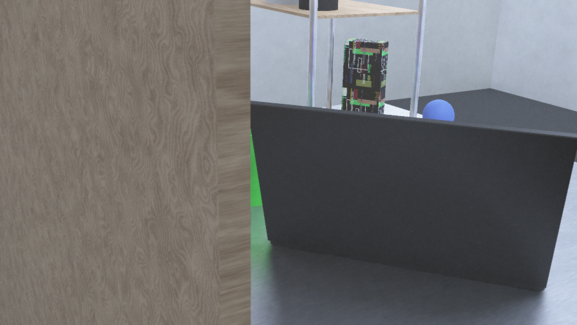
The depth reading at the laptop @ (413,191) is 71.2 cm.
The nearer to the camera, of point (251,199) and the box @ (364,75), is point (251,199).
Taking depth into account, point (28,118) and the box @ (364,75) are 85.8 cm apart.
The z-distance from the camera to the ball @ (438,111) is 133.3 cm.
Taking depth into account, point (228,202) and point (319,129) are 36.2 cm apart.
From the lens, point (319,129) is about 70.2 cm away.
